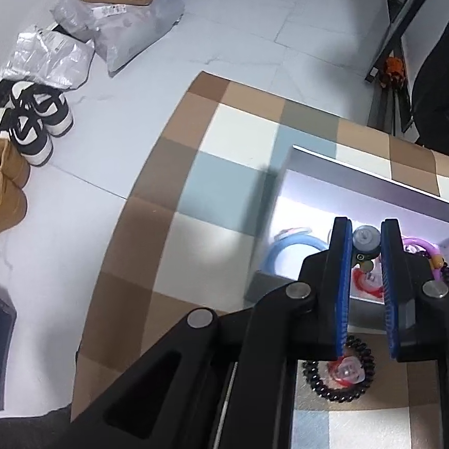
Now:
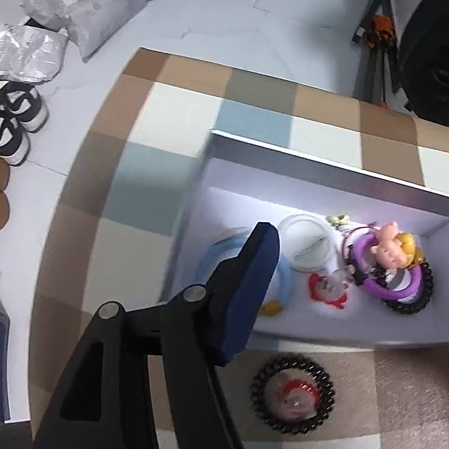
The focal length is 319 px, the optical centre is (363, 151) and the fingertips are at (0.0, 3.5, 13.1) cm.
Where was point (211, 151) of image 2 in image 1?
[287, 163]
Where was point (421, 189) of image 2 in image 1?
out of view
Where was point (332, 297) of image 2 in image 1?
[373, 288]
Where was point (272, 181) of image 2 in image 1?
[331, 192]
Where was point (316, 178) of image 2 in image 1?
[368, 191]
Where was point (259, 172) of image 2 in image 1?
[322, 183]
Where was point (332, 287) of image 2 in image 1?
[374, 279]
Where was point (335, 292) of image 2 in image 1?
[377, 283]
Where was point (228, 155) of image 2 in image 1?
[299, 167]
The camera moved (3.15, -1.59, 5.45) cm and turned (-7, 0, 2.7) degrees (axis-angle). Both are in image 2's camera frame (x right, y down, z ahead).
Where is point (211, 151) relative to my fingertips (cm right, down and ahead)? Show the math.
In image 1: (287, 163)
Lens distortion: too large to triangulate
Depth by eye ≈ 16.0 cm
Right of the camera ≈ -8.3 cm
Down from the camera ≈ 0.0 cm
Offset = (right, down, depth) − fingertips = (-8.3, 0.0, 16.0) − (0.0, 3.5, 13.1) = (-8.3, -3.5, 2.9) cm
Between the fingers? no
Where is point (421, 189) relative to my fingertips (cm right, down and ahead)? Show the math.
In image 1: out of view, so can't triangulate
Depth by eye ≈ 19.1 cm
Right of the camera = (x − centre x) × depth / focal length = (421 − 363) × 19.1 / 319 = 3.5 cm
Down from the camera = (y − centre y) × depth / focal length = (189 − 151) × 19.1 / 319 = 2.3 cm
Offset = (right, down, depth) − fingertips = (3.5, 2.3, 19.1) − (0.0, 3.5, 13.1) = (3.5, -1.2, 6.0) cm
Between the fingers? no
